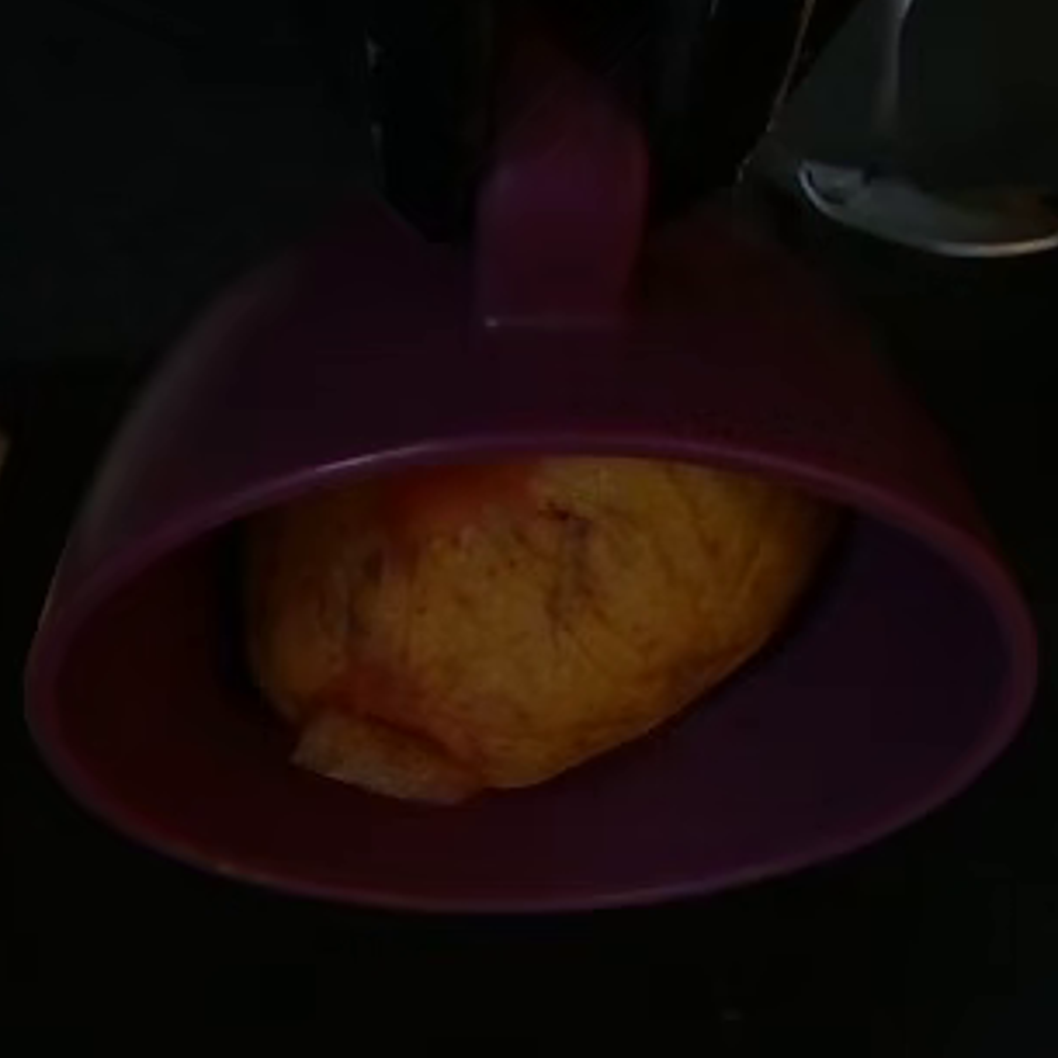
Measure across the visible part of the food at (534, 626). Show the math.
Real size: about 5.6 cm
Opposite edges: (250, 650), (789, 605)
Size in pixels = sqrt((789 - 250)^2 + (650 - 605)^2) = 541 px
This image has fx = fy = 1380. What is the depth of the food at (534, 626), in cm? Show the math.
Depth = focal length * real size / size in pixels = 1380 * 5.6 / 541 = 14.3 cm
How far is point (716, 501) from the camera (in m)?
0.126
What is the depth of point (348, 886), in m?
0.162
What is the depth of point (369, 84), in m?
0.079
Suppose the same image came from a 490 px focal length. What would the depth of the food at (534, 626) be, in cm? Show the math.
Depth = focal length * real size / size in pixels = 490 * 5.6 / 541 = 5.1 cm
